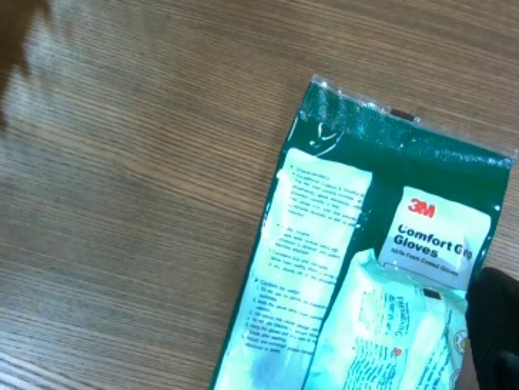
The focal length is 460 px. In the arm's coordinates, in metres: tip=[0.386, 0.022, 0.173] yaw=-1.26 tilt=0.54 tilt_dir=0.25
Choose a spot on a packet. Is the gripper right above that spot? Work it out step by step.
Packet: pixel (387, 195)
Going straight down, the gripper lands at: (214, 215)
Error right in the picture ≈ 0.101 m
Error up in the picture ≈ 0.014 m
Picture right, in the arm's axes = (cos(yaw), sin(yaw)) = (cos(-1.26), sin(-1.26)) = (0.306, -0.952)
Picture up, in the arm's axes = (-sin(yaw), cos(yaw)) = (0.952, 0.306)
Move = error right · picture right + error up · picture up = 0.101 · (0.306, -0.952) + 0.014 · (0.952, 0.306) = (0.044, -0.092) m
New position = tip + move = (0.386, 0.022) + (0.044, -0.092) = (0.430, -0.070) m
Distance to move = √(0.044² + (-0.092)²) = 0.102 m
Lined up (within 0.02 m)? 0.102 ≥ 0.02, so no
